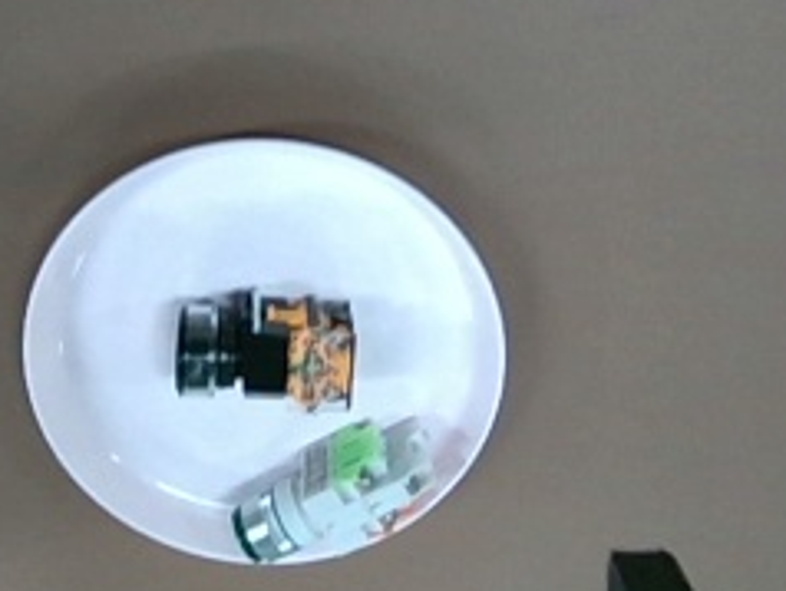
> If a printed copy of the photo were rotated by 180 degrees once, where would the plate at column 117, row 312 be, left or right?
Right
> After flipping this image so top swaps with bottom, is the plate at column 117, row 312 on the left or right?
Left
